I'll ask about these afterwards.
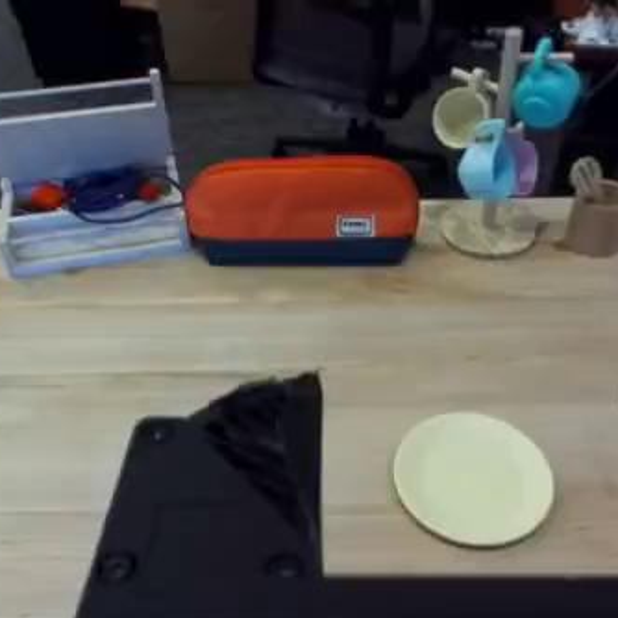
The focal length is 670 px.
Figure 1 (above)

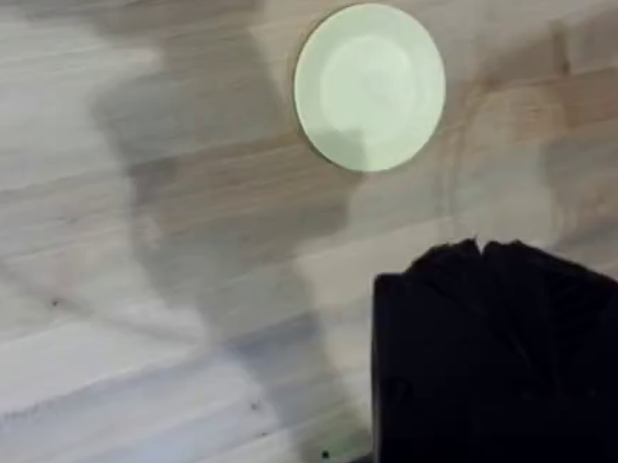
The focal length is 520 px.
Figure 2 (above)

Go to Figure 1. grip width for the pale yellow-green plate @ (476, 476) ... 11.7 centimetres
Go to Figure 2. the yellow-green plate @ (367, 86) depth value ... 37.1 centimetres
